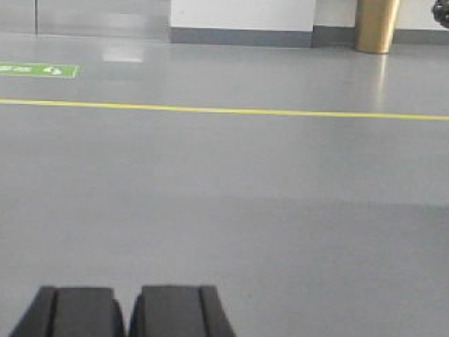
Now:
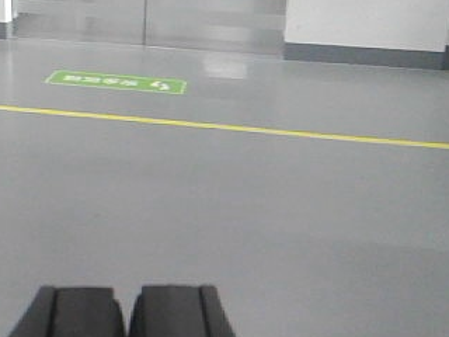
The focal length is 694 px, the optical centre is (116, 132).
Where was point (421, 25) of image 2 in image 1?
[291, 8]
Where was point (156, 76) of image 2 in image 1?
[49, 62]
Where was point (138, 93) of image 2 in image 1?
[32, 78]
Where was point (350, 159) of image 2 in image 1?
[226, 129]
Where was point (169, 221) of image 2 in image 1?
[61, 191]
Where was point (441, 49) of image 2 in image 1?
[309, 29]
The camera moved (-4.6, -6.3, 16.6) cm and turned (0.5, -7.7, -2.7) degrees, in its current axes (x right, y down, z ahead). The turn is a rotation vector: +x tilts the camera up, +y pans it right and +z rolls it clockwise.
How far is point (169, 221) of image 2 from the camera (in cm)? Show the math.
In image 1: (61, 191)
Lens distortion: small
Without the rotation = (61, 191) rotated by (-0.5, 7.7, 2.7) degrees = (152, 197)
Parallax in y = 197 − 221 = -24 px
Pixels from centre = 197 − 132 = 65 px
Depth = (focal length × move down − pixels from centre × move ahead) ÷ parallax = (694 × (-6.3) − 65 × 16.6) ÷ (-24) = (-4372.2 − 1079) ÷ (-24) = -5451.2 ÷ (-24) = 227.1 cm
